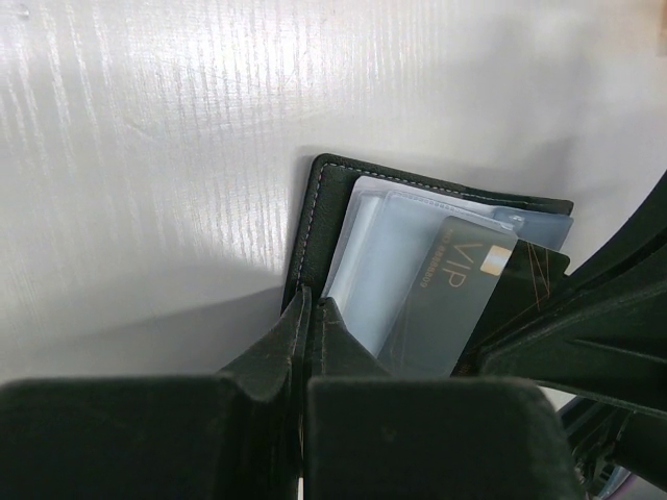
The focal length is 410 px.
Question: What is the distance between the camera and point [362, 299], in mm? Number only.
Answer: 152

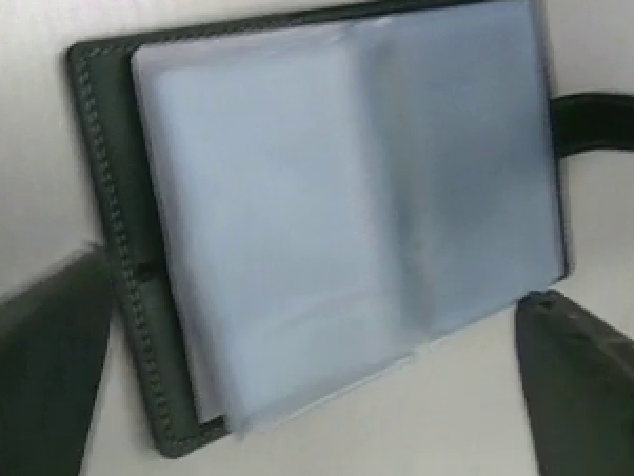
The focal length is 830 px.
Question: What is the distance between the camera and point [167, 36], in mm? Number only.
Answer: 197

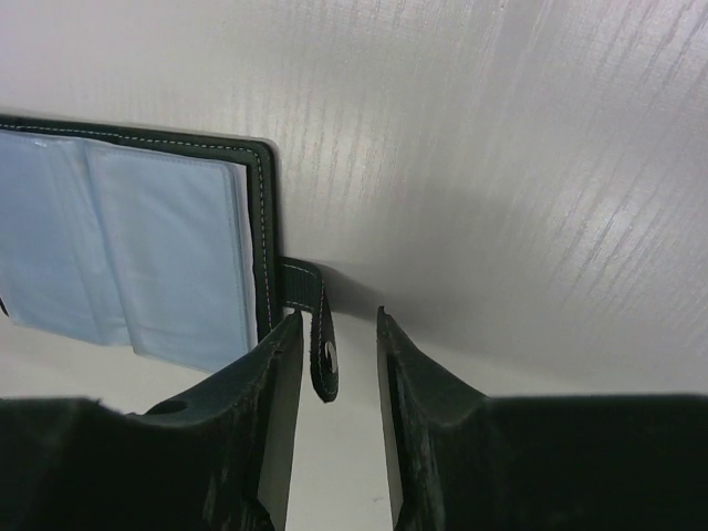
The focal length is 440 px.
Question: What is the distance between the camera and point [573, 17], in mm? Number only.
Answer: 100

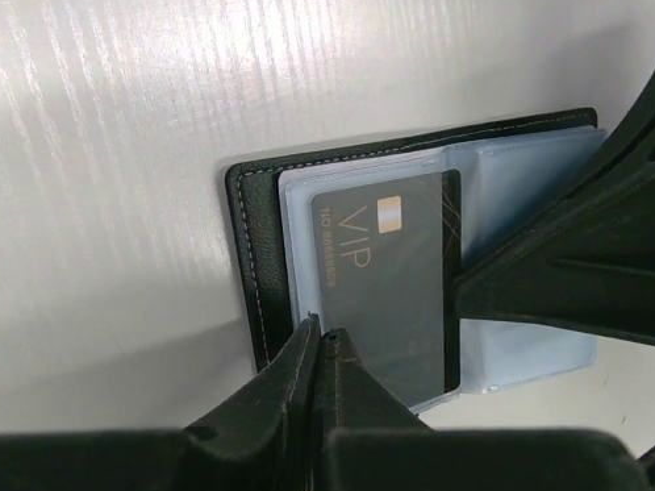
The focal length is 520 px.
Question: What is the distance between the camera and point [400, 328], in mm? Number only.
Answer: 174

